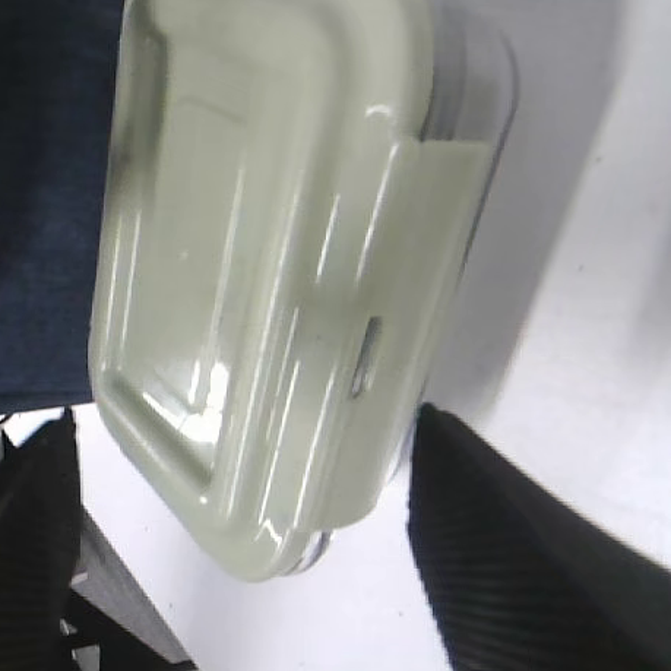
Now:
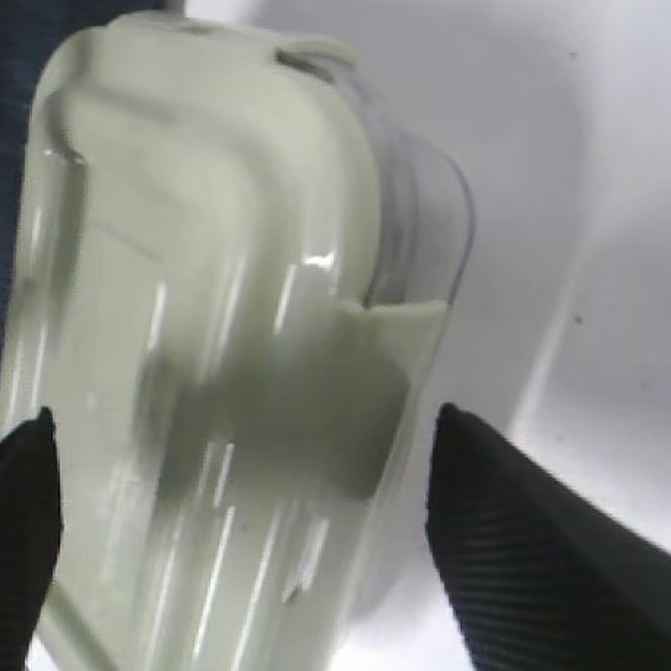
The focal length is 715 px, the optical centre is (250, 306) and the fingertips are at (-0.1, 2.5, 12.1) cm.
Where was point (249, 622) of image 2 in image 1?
[321, 419]
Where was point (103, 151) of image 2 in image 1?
[187, 30]
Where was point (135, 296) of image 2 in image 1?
[222, 157]
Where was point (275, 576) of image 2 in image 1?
[343, 379]
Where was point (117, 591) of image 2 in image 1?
[210, 404]
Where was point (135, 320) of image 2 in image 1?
[222, 180]
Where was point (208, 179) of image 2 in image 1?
[286, 43]
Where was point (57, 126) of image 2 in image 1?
[146, 13]
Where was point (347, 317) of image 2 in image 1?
[404, 150]
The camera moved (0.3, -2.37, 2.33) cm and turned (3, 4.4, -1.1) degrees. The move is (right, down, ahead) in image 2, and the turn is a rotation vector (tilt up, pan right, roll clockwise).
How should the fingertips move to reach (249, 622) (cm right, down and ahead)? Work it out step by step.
Match in image 1: (321, 419)
Lens distortion: small
Without the rotation = (321, 419) rotated by (-3, -4.4, 1.1) degrees = (264, 458)
Parallax in y = 458 − 622 = -164 px
Pixels from centre = 458 − 306 = 152 px
Depth = (focal length × move down − pixels from centre × move ahead) ÷ parallax = (715 × (-2.37) − 152 × 2.33) ÷ (-164) = (-1694.55 − 354.16) ÷ (-164) = -2048.71 ÷ (-164) = 12.5 cm
Right of the camera = (x − centre x) × depth ÷ focal length = (249 − 250) × 12.5 ÷ 715 = 0.0 cm
Down from the camera = (y − centre y) × depth ÷ focal length = (622 − 306) × 12.5 ÷ 715 = 5.5 cm
From the fingertips = (right, down, depth) − fingertips = (0.0, 5.5, 12.5) − (-0.1, 2.5, 12.1) = (0.1, 3.0, 0.4) cm
Between the fingers? no
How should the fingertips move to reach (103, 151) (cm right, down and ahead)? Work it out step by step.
Match in image 1: (187, 30)
Lens distortion: small
Without the rotation = (187, 30) rotated by (-3, -4.4, 1.1) degrees = (138, 68)
Parallax in y = 68 − 151 = -83 px
Pixels from centre = 68 − 306 = -238 px
Depth = (focal length × move down − pixels from centre × move ahead) ÷ parallax = (715 × (-2.37) − (-238) × 2.33) ÷ (-83) = (-1694.55 − (-554.54)) ÷ (-83) = -1140.01 ÷ (-83) = 13.7 cm
Right of the camera = (x − centre x) × depth ÷ focal length = (103 − 250) × 13.7 ÷ 715 = -2.8 cm
Down from the camera = (y − centre y) × depth ÷ focal length = (151 − 306) × 13.7 ÷ 715 = -3.0 cm
From the fingertips = (right, down, depth) − fingertips = (-2.8, -3.0, 13.7) − (-0.1, 2.5, 12.1) = (-2.7, -5.5, 1.6) cm
Between the fingers? no
